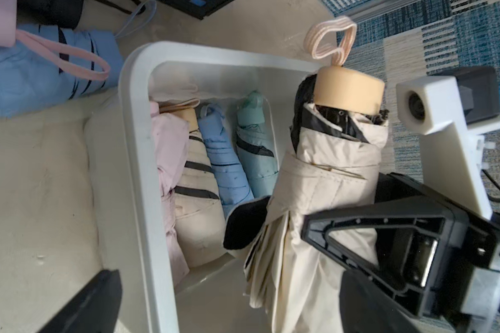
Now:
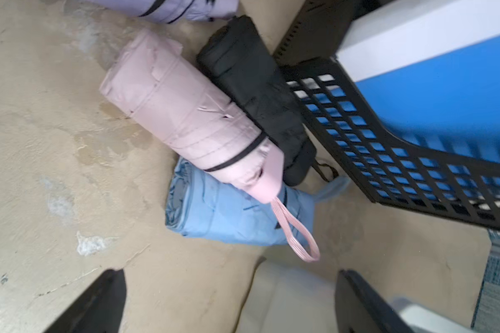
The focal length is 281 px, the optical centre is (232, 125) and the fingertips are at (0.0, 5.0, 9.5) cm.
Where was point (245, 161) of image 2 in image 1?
out of view
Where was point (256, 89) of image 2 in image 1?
out of view
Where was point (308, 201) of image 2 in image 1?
[104, 36]
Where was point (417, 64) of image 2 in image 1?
out of view
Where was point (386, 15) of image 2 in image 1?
out of view
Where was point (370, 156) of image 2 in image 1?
out of view
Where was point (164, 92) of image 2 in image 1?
out of view
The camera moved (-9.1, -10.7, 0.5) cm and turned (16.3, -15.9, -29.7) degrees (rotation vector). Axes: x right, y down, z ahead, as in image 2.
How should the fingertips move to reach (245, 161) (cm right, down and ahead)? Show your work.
In image 1: out of view, so can't triangulate
Depth by eye ≈ 21.2 cm
Right of the camera ≈ 0.9 cm
Down from the camera ≈ 2.5 cm
Offset = (right, down, depth) - fingertips = (0.9, 2.5, 21.2) - (0.0, 5.0, 9.5) = (0.9, -2.5, 11.7) cm
Between the fingers? no
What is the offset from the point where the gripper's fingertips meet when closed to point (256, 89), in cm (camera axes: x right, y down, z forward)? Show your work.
In image 1: out of view, so can't triangulate
Depth by eye ≈ 24.4 cm
Right of the camera ≈ 2.1 cm
Down from the camera ≈ -2.9 cm
Offset = (right, down, depth) - fingertips = (2.1, -2.9, 24.4) - (0.0, 5.0, 9.5) = (2.1, -7.9, 14.9) cm
Between the fingers? no
